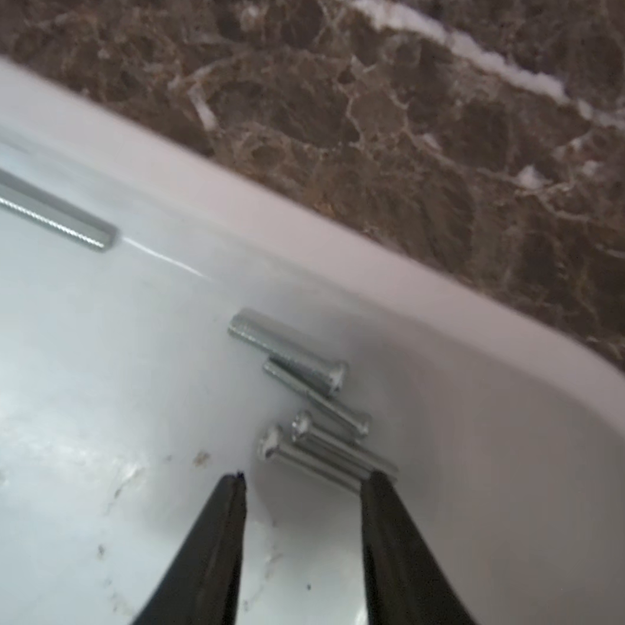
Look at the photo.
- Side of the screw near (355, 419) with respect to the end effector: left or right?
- Right.
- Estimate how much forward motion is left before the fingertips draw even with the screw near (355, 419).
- About 1.9 centimetres.
